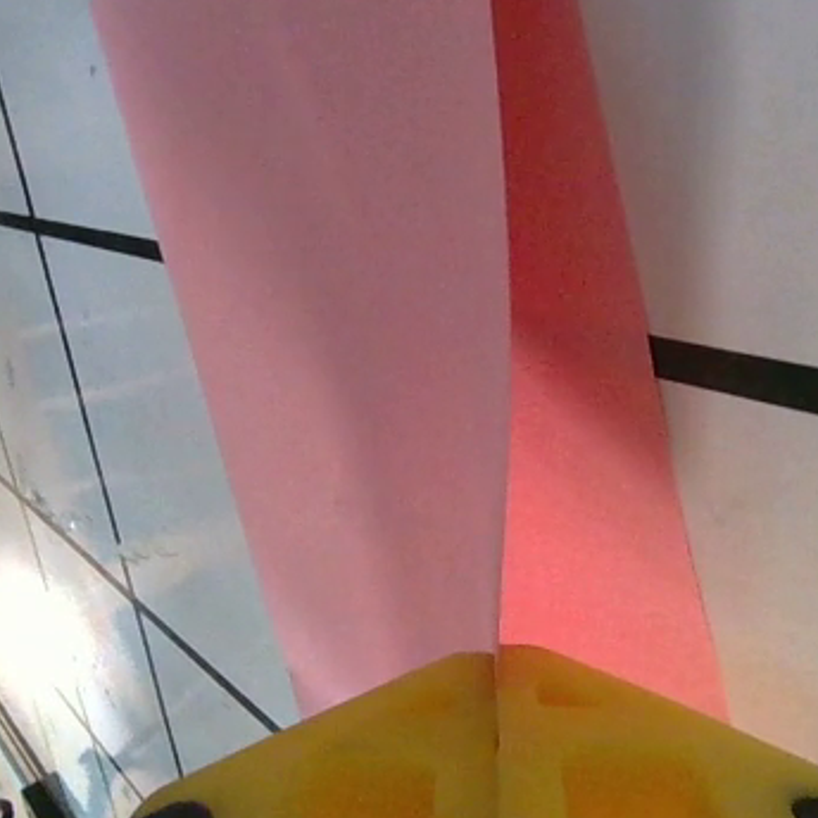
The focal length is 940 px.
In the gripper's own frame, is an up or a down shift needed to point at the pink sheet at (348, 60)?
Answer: up
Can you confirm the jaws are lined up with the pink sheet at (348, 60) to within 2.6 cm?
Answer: no
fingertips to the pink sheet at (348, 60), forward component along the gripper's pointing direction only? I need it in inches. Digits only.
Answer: 1.6
